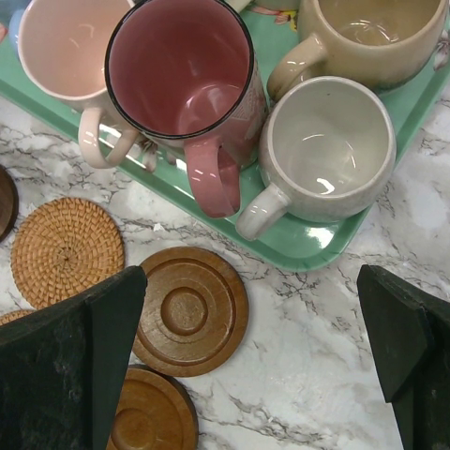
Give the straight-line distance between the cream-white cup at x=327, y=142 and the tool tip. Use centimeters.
Approximately 18.9 cm
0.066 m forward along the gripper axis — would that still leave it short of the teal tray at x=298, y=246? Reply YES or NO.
YES
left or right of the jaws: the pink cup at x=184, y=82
Left
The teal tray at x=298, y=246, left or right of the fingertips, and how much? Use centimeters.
3.4 cm to the right
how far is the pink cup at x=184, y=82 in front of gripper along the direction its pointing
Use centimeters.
Approximately 18.6 cm
